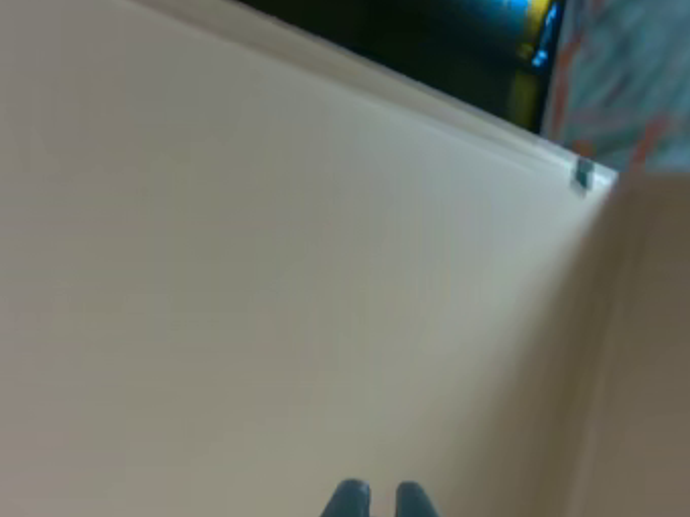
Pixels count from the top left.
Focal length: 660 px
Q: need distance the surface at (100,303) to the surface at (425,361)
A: 0.42 meters
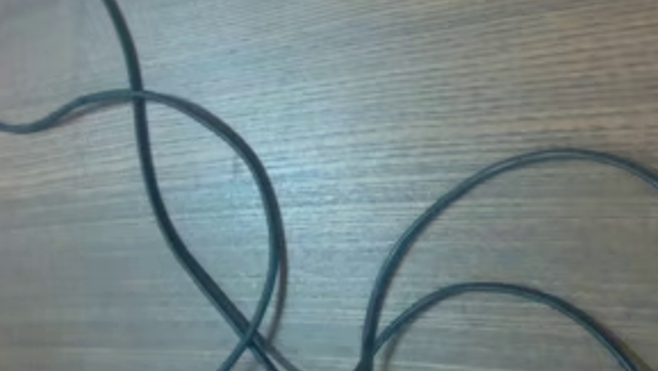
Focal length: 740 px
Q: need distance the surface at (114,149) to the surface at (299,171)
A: 0.11 meters
